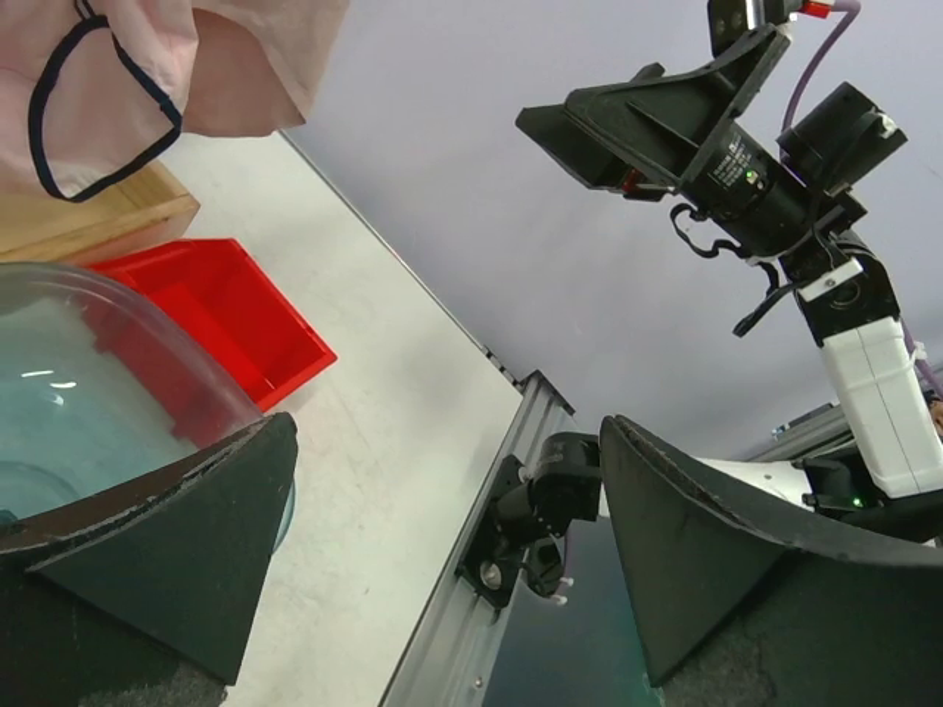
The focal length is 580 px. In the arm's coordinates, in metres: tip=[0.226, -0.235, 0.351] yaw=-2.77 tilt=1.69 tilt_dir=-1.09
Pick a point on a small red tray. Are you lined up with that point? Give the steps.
Small red tray: pixel (208, 283)
Where the gripper would land if lowered vertically: below the image
Gap right in the image ~ -0.056 m
Gap up in the image ~ 0.335 m
Image right, in the arm's axes = (cos(yaw), sin(yaw)) = (cos(-2.77), sin(-2.77)) = (-0.932, -0.363)
Image up, in the arm's axes = (-sin(yaw), cos(yaw)) = (0.363, -0.932)
Move = gap right * image right + gap up * image up = -0.056 * (-0.932, -0.363) + 0.335 * (0.363, -0.932) = (0.174, -0.292) m
Goal = tip + move = (0.226, -0.235) + (0.174, -0.292) = (0.400, -0.527) m
Distance to move = sqrt(0.174**2 + (-0.292)**2) = 0.340 m
Lined up (within 0.02 m)? 0.340 >= 0.02, so no
